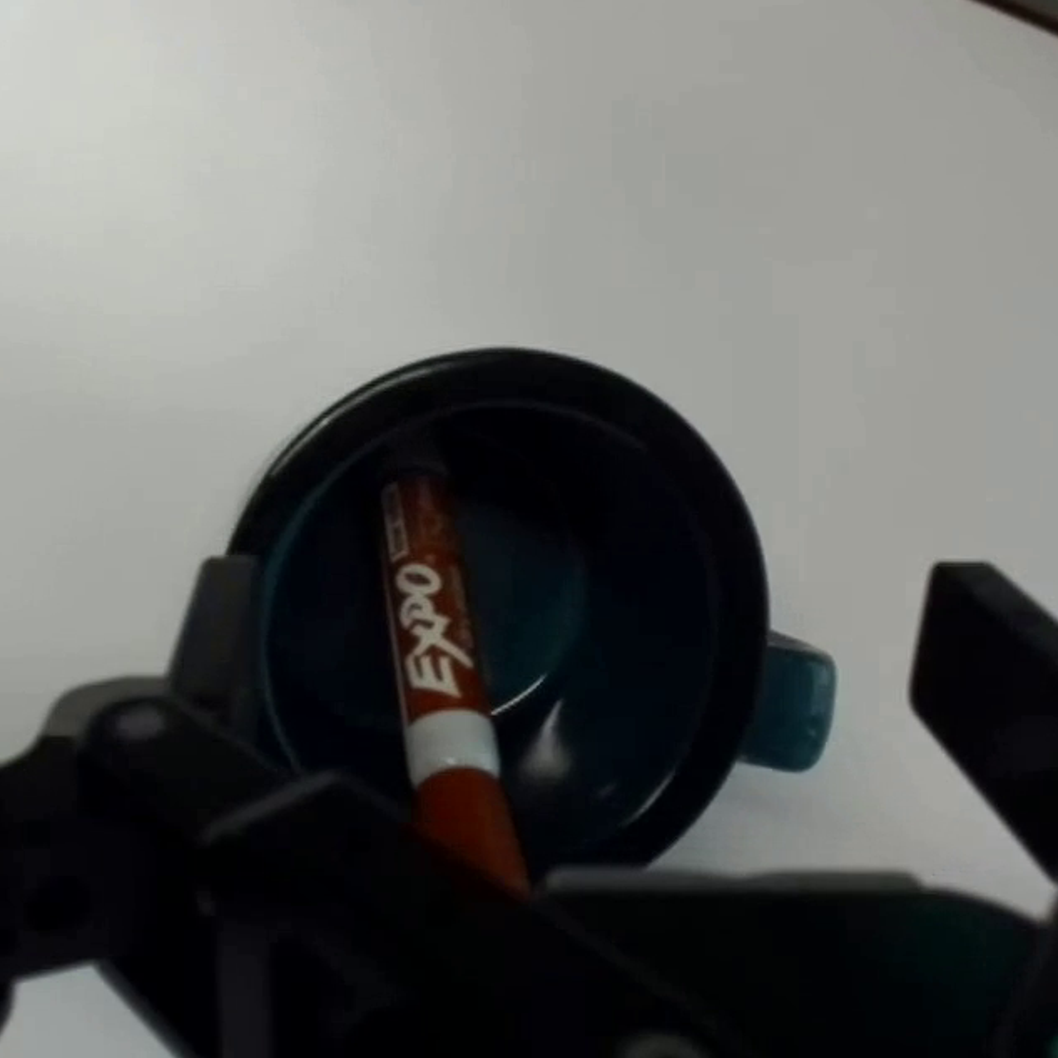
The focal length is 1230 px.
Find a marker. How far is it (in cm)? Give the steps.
Position in the image: (432, 610)
Edges: (399, 697), (482, 679)
Span in the image = √((482 − 399)² + (697 − 679)²) = 85 px
Physical span ≈ 1.6 cm
Distance from the camera = focal length × physical span / span in the image = 1230 × 1.6 / 85 = 23.2 cm
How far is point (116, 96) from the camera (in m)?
0.296
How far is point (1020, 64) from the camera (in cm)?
32.0
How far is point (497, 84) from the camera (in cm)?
30.6
